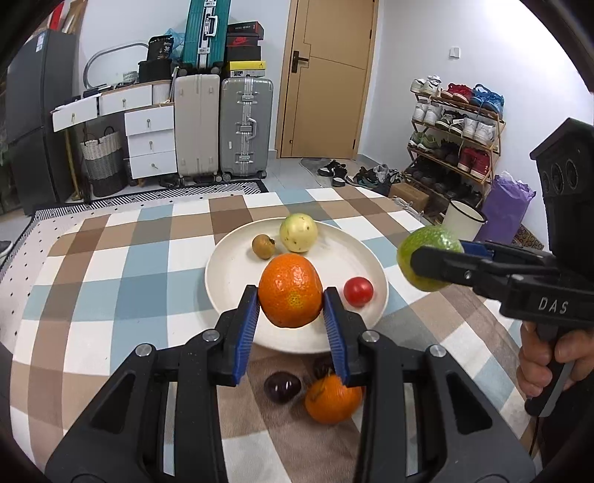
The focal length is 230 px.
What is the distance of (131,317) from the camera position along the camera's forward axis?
237 mm

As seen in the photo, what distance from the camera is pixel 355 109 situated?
8.314ft

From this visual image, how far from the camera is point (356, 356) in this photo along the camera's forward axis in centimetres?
6.8

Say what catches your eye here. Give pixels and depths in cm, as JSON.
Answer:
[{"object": "white enamel mug", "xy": [464, 219], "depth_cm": 121.7}, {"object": "shoe rack", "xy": [453, 141], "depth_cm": 153.5}, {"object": "small brown fruit", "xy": [263, 246], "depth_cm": 34.7}, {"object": "checked tablecloth", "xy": [111, 282], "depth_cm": 27.4}, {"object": "red tomato", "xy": [357, 291], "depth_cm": 28.4}, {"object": "cream plate", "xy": [230, 268], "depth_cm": 33.3}]

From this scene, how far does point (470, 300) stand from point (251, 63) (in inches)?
81.24

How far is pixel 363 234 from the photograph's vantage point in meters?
0.462

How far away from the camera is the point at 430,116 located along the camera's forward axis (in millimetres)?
1486

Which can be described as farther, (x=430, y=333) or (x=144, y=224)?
(x=144, y=224)

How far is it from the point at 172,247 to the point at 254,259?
15.3 cm

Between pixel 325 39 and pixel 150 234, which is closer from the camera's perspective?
pixel 150 234

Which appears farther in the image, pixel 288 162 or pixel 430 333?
pixel 288 162

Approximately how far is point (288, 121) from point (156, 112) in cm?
148.1

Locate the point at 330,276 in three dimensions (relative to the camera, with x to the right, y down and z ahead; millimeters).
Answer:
(61, 67, 342)

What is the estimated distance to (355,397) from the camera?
16.0cm

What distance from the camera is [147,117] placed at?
1.410m

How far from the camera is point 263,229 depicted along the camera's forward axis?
0.396 m

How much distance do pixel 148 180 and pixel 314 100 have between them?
6.605ft

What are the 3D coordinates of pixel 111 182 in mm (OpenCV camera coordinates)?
(-1645, -464, 1591)
